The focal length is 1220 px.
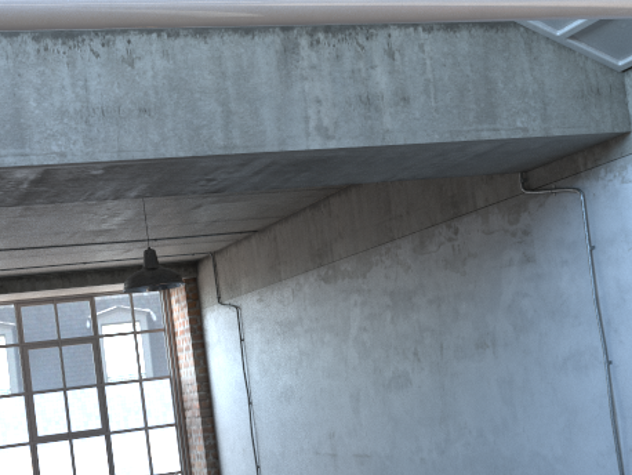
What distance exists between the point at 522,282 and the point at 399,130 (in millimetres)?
2115

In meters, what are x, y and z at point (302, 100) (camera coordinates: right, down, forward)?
(-0.07, -0.71, 6.40)

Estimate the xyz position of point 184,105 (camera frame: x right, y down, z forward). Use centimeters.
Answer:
(-66, -66, 614)

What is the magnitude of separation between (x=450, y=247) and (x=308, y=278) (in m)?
2.71

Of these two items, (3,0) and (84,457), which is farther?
(84,457)

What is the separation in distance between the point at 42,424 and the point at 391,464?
584 centimetres

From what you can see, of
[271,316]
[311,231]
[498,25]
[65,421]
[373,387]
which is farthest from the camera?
[65,421]

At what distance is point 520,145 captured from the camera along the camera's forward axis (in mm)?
7126

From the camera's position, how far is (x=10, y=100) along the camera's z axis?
581 centimetres

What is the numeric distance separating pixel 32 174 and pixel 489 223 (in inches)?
145

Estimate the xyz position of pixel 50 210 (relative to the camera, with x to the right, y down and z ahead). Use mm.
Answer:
(-2161, -221, 9866)

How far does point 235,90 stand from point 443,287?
3.48m

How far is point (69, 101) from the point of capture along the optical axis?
5919 millimetres

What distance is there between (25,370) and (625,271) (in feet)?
29.9

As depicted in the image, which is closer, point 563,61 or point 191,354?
point 563,61

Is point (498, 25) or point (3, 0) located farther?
point (498, 25)

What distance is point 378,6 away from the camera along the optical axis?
2.95 meters

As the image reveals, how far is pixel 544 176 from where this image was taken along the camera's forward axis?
7978mm

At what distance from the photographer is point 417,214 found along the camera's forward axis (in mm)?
9553

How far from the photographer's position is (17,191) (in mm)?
6382

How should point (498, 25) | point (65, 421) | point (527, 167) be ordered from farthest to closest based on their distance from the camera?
point (65, 421) → point (527, 167) → point (498, 25)

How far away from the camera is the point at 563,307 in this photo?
7873 mm

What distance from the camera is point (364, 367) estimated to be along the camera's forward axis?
1060 centimetres
